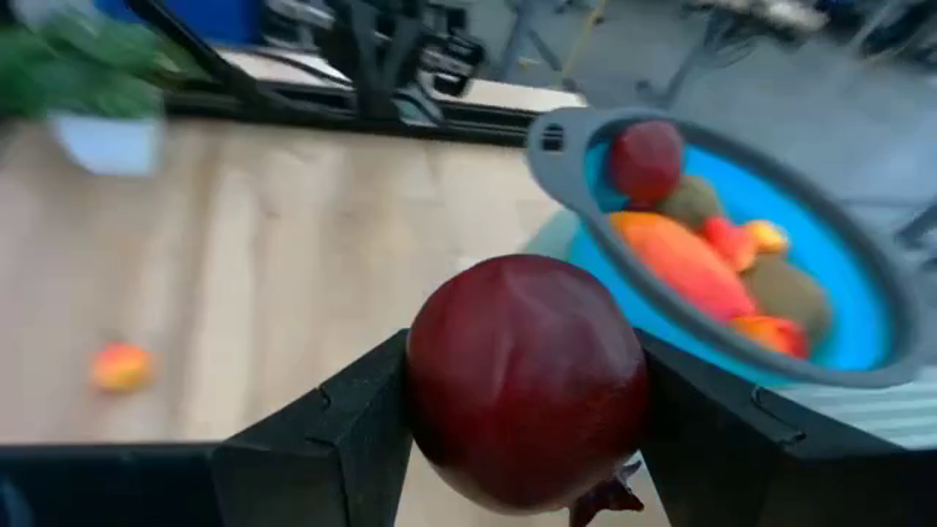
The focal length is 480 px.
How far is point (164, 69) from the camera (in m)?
0.453
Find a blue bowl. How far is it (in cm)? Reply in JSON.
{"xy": [870, 353], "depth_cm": 23.6}
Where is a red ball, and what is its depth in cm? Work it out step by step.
Location: (646, 151)
Edges: (645, 122), (645, 204)
Apparent span = 204 − 122 = 82 px
Physical span ≈ 4.8 cm
Depth = focal length × physical span ÷ apparent span = 480 × 4.8 ÷ 82 = 28.1 cm
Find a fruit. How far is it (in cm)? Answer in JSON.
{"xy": [529, 374], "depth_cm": 7.7}
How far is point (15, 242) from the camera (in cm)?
38.2
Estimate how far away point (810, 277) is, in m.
0.267
